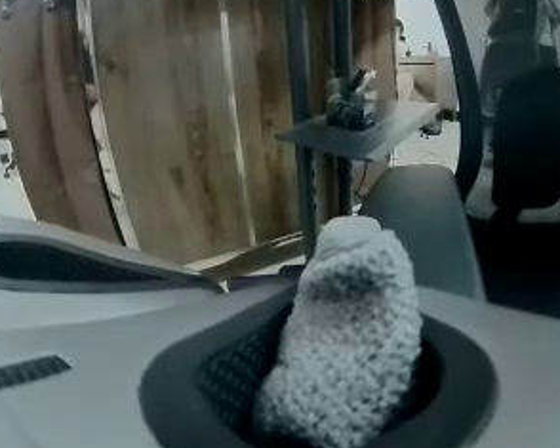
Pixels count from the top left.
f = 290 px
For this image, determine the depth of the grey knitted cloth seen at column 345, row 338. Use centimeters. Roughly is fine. 8 cm.
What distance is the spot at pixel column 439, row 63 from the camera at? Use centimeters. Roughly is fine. 242 cm.
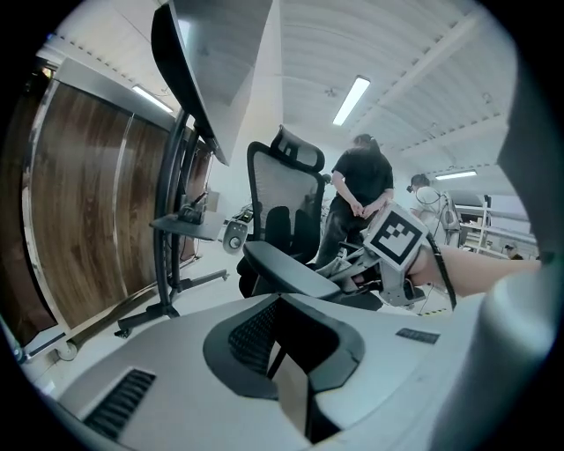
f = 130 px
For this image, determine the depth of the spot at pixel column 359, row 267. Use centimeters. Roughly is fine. 18 cm.
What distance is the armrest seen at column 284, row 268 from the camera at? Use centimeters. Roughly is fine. 22 cm.
